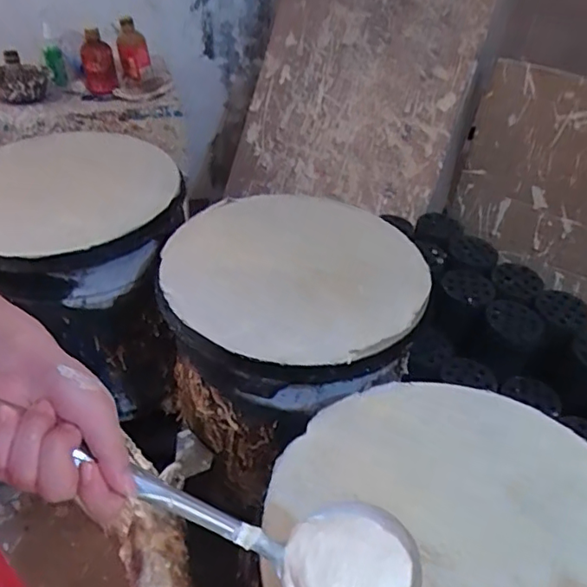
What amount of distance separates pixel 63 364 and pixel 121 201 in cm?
70.5

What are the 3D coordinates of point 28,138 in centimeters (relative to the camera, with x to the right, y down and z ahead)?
(-55.9, -32.5, 117.3)

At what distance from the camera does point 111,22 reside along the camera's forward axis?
1.554 m

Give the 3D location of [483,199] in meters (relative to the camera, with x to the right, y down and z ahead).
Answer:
(0.471, -0.233, 1.380)

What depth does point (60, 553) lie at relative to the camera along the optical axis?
1.338 metres

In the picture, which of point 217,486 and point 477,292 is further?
point 477,292

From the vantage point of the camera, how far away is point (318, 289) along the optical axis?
0.782m

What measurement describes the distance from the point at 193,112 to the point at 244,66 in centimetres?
24.5

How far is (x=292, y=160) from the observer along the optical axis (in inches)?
60.56

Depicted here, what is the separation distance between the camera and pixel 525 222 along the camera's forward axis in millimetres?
1402

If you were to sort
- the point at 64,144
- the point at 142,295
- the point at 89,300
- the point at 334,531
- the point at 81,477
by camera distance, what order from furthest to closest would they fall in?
the point at 64,144 > the point at 142,295 > the point at 89,300 > the point at 334,531 > the point at 81,477

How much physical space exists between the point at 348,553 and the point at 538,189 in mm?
1160

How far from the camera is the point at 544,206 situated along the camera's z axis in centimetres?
134.5

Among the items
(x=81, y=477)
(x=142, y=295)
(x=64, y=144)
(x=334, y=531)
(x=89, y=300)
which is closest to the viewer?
(x=81, y=477)

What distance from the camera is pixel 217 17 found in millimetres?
1737

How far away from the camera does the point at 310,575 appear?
14.92 inches

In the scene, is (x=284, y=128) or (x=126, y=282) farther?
(x=284, y=128)

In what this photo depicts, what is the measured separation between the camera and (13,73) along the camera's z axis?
1.212m

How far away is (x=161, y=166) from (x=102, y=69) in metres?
0.385

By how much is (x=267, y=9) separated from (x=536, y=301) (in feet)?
4.180

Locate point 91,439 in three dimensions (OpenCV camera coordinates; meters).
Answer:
(-0.120, 0.086, 0.330)

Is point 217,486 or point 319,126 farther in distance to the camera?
point 319,126

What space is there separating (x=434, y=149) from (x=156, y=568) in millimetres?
1088
